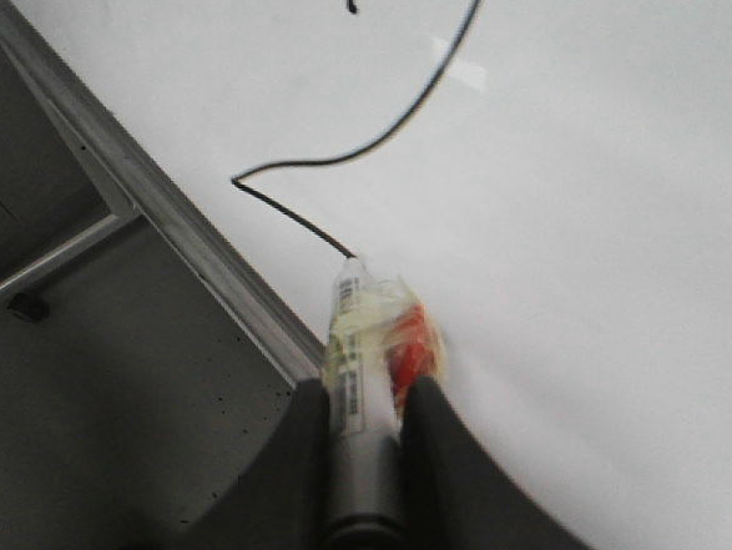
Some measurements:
- Depth to the spot at pixel (467, 424), please. [mm]
- The spot at pixel (467, 424) sits 194 mm from the camera.
- Depth to the spot at pixel (718, 116), please. [mm]
- The spot at pixel (718, 116) sits 145 mm from the camera.
- Depth to the spot at pixel (585, 331), please. [mm]
- The spot at pixel (585, 331) sits 169 mm from the camera.
- Depth to the spot at pixel (671, 172), please. [mm]
- The spot at pixel (671, 172) sits 153 mm from the camera.
